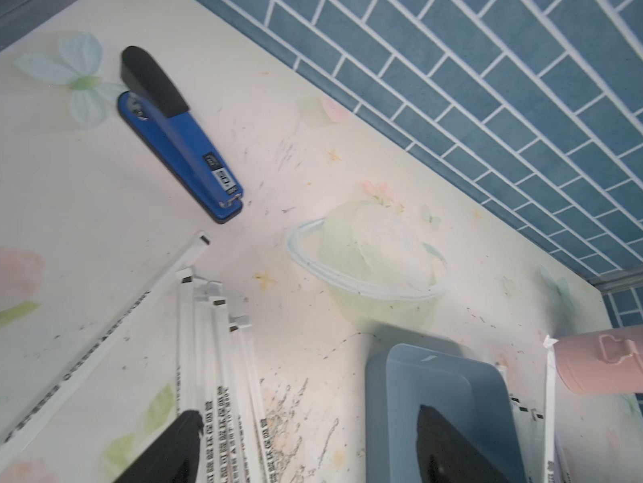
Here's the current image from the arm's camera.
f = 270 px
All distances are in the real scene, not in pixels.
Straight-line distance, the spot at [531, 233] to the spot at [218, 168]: seventy-one centimetres.
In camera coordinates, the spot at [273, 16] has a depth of forty-two centimetres.
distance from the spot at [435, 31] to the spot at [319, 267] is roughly thirty-five centimetres
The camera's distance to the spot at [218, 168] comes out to twenty-five centimetres.
